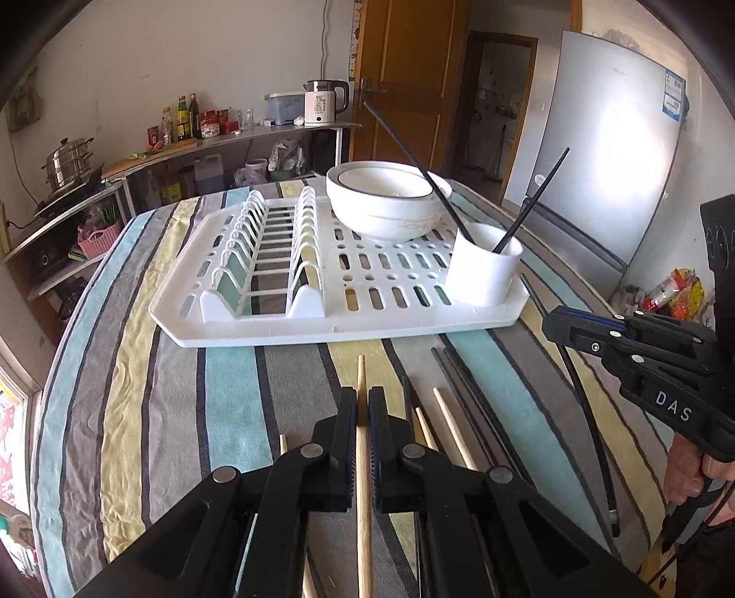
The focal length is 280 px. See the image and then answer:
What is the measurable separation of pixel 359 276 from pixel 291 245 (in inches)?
3.93

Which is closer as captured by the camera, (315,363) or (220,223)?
(315,363)

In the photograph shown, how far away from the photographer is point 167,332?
197 millimetres

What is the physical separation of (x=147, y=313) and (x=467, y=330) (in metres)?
0.321

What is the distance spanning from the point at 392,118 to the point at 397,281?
1493 mm

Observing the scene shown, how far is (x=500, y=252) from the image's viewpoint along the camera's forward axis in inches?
10.20

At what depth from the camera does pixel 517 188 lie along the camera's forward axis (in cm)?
239.1

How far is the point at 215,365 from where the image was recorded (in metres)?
0.203

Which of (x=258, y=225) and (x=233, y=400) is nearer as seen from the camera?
(x=233, y=400)

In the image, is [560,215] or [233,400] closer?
[233,400]

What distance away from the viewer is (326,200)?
42.3 centimetres

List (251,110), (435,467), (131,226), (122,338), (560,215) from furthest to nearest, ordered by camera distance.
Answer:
(251,110) > (560,215) > (131,226) > (122,338) > (435,467)

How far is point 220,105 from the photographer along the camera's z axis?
39.91 inches

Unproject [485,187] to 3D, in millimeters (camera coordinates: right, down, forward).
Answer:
(1516, -1679, 3012)

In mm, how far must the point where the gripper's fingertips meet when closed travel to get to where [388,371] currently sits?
87

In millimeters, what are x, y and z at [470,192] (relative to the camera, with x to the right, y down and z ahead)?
(241, -295, 562)

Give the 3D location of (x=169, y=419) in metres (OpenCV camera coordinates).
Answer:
(-0.144, 0.072, 0.164)

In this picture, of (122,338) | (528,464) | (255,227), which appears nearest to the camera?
(528,464)

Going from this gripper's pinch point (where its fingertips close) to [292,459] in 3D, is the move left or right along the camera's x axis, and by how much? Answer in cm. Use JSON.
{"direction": "left", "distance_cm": 2.1}

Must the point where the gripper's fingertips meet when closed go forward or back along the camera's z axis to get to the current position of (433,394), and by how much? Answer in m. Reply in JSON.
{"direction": "forward", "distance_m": 0.073}

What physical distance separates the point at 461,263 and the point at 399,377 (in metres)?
0.124

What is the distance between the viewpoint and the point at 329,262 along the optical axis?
0.300 m

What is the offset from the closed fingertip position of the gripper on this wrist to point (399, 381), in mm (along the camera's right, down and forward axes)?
(27, 10, 80)

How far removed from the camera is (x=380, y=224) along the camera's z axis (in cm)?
29.0

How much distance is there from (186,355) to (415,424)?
0.193 metres

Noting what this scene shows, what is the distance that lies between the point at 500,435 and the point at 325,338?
0.510 feet

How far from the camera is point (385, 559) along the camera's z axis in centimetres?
12.0
